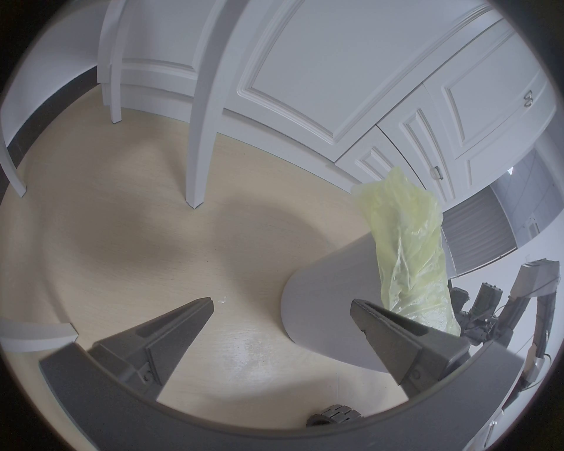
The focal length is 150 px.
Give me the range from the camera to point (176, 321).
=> 55 millimetres
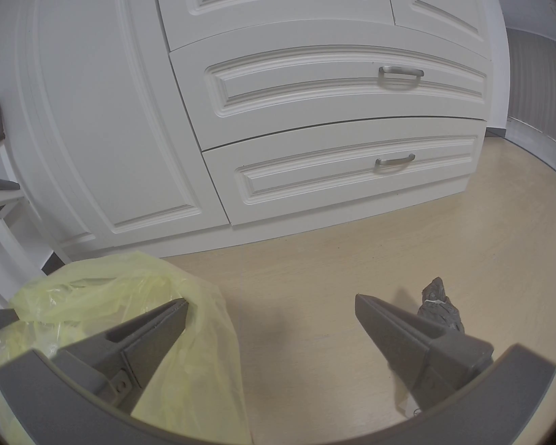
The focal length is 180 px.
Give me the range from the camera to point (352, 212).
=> 439 millimetres
